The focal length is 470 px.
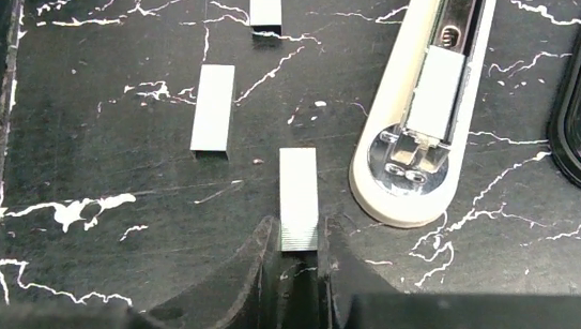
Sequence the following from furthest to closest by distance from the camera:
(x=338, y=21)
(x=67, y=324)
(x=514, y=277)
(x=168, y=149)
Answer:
(x=338, y=21) > (x=168, y=149) > (x=514, y=277) > (x=67, y=324)

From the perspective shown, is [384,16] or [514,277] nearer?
[514,277]

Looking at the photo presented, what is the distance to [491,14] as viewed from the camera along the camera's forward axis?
18.5cm

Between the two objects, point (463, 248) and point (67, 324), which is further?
point (463, 248)

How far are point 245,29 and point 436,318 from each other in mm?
173

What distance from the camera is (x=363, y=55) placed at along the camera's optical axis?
0.184 meters

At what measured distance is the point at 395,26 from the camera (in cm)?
19.0

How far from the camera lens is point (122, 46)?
188 mm

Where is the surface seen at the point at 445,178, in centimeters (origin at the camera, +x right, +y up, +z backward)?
(5.3, -0.5, -15.3)

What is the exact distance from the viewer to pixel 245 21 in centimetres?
19.2

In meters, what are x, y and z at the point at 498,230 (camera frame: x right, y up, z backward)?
(0.072, -0.023, -0.154)

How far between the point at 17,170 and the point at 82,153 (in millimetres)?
22

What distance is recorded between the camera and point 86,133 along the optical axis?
0.173 metres

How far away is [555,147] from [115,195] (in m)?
0.158

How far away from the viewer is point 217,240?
15.5 cm

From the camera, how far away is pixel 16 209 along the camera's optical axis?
162 millimetres

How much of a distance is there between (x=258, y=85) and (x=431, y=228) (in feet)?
0.274

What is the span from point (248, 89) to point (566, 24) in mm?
138

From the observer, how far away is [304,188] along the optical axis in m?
0.160

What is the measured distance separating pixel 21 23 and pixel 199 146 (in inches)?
3.81

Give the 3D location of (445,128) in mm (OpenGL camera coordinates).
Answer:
(46, 11, -135)

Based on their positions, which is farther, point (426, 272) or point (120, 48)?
point (120, 48)

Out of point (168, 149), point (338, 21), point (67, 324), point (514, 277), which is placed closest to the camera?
point (67, 324)
